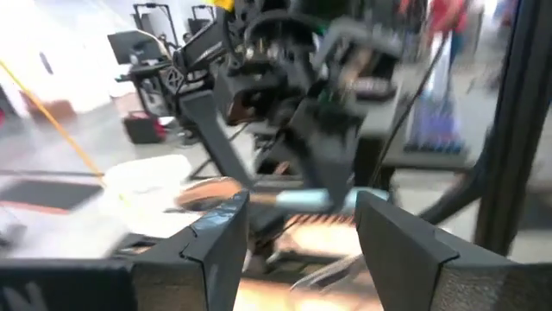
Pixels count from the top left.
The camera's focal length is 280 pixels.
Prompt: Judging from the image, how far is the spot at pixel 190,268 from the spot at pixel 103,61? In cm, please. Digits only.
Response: 478.3

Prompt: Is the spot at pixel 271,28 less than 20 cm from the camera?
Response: no

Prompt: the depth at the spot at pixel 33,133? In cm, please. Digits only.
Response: 449.8

